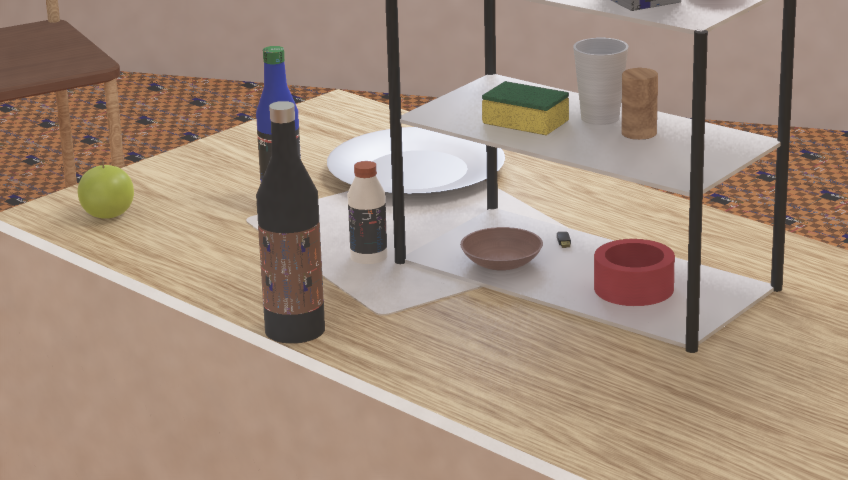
[request] From the camera, how far is the plate at (422, 160)?
[reply] 309 cm
[request] Tell me: pixel (824, 226) or the bottle at (289, 238), which is nearer the camera?
[reply] the bottle at (289, 238)
[request] What is the Euclidean distance between the sponge at (525, 108) and the plate at (422, 160)?
[reply] 50 cm
[request] What's the distance from my viewpoint to the bowl at (501, 247)?
[reply] 278 cm
[request] In this picture, how far from the camera is the sponge at (525, 108)?
[reply] 262 cm
